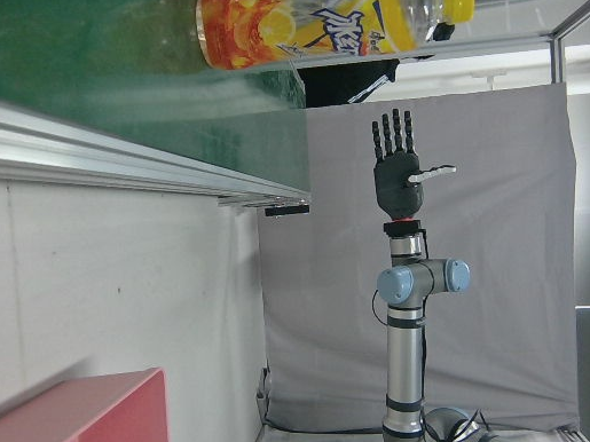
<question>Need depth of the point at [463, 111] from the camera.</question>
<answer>about 1.55 meters</answer>
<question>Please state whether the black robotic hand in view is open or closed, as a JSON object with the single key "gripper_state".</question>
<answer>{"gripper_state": "open"}</answer>
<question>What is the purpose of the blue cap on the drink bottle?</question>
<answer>The bottle's cap is yellow, not blue.</answer>
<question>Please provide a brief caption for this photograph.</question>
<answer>Robotic arm near a bottled drink</answer>
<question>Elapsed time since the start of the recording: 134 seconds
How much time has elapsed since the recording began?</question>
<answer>134 seconds</answer>
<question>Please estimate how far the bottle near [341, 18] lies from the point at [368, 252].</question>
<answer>about 1.22 meters</answer>
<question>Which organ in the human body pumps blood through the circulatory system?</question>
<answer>The heart</answer>
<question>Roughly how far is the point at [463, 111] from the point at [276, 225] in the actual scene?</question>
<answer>about 0.65 meters</answer>
